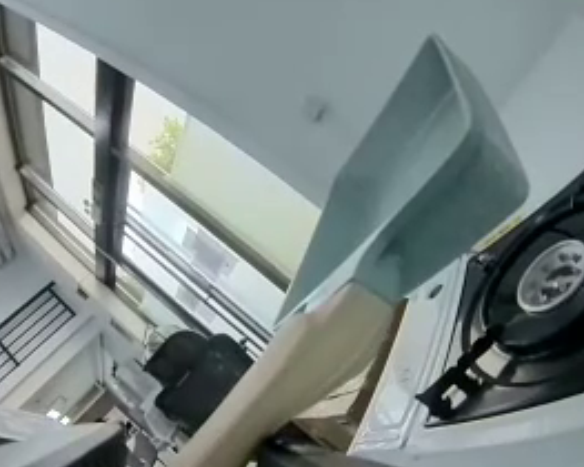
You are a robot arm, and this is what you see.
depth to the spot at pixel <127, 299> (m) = 4.26
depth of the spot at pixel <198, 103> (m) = 1.55
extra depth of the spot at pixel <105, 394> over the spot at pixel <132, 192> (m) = 2.70
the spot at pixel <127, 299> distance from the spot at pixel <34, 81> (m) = 3.07
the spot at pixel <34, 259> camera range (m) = 4.81
